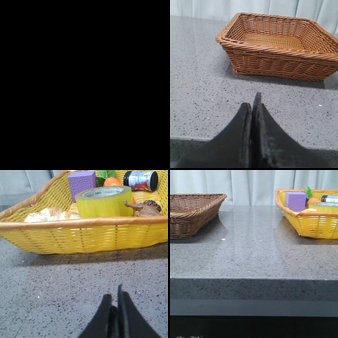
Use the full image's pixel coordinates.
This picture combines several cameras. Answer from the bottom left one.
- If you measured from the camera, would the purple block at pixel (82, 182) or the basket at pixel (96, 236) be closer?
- the basket
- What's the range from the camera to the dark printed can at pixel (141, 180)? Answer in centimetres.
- around 51.7 cm
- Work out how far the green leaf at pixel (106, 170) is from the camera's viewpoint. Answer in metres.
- around 0.556 m
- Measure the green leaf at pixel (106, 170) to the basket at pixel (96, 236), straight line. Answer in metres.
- around 0.339 m
